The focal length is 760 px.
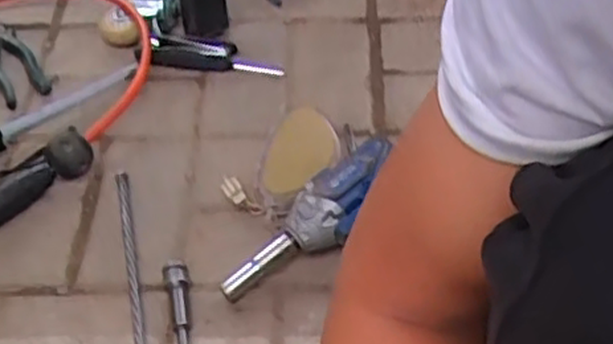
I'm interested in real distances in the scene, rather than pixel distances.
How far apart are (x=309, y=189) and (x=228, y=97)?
8.42 inches

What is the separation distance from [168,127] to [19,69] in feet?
0.780

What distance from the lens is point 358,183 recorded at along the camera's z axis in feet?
2.260

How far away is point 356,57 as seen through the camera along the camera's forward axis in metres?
0.923

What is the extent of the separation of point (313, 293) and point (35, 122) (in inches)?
14.61

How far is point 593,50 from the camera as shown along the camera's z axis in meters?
0.234

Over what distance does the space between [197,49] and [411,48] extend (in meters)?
0.245

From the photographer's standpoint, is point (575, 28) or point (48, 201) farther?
point (48, 201)

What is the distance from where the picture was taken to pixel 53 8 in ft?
3.229

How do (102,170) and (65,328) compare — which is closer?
(65,328)

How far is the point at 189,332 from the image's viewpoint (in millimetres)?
663

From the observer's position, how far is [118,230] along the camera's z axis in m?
0.732

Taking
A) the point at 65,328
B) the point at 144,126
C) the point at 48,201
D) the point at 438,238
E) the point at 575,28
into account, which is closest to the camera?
the point at 575,28

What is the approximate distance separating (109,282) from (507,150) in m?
0.510

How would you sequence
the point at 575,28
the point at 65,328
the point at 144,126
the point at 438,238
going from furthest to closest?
the point at 144,126 > the point at 65,328 > the point at 438,238 > the point at 575,28

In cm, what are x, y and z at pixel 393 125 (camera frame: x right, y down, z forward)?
(9.3, -4.9, 81.8)

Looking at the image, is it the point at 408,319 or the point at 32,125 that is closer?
the point at 408,319

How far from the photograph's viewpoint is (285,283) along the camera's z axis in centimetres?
68.5

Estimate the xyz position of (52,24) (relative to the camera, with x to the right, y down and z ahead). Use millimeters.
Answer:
(-315, -181, 963)

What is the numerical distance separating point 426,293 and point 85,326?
0.428 metres

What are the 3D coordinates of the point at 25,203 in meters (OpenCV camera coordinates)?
(-0.280, 0.031, 0.759)

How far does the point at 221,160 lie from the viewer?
805mm

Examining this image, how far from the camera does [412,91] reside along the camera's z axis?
2.803ft
